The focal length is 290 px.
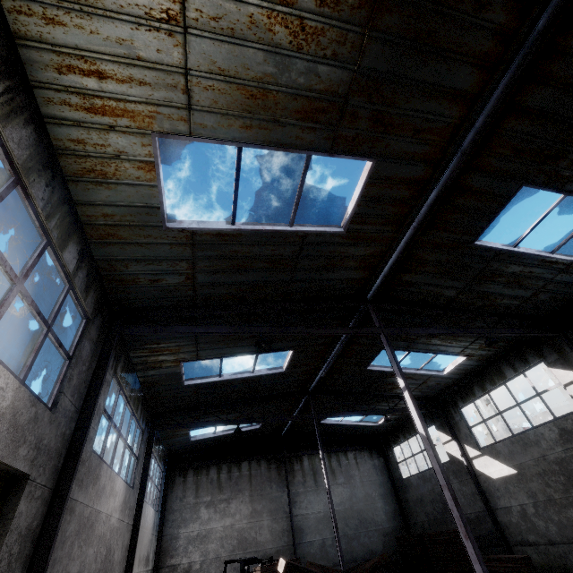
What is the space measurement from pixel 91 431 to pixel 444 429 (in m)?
17.8

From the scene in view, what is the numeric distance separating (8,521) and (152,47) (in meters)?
7.08

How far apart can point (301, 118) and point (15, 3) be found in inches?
158

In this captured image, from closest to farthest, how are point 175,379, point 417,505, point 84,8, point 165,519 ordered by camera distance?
point 84,8
point 175,379
point 165,519
point 417,505

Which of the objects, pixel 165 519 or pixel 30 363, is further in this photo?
pixel 165 519

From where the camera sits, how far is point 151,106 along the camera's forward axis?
4613 mm

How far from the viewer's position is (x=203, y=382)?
40.1 feet

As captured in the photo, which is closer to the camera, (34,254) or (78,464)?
(34,254)

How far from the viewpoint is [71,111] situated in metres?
4.42

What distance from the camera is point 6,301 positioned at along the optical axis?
3885mm

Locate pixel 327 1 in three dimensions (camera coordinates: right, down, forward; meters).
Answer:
(0.59, -4.14, 4.16)

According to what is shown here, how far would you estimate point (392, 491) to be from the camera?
20.8 meters

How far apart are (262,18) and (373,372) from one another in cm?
1426

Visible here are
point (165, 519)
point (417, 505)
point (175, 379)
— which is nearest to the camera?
point (175, 379)

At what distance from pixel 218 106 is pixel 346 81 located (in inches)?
88.4

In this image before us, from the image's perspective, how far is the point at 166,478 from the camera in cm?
1845

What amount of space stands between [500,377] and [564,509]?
5.04m

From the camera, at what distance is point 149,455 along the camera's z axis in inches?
490

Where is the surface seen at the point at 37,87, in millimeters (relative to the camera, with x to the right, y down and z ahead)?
(-3590, -2868, 4125)

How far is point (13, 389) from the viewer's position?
401 cm

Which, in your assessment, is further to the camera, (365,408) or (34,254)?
(365,408)

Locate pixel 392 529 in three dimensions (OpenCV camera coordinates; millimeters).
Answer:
(7111, 16293, 19203)

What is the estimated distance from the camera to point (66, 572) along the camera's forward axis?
228 inches
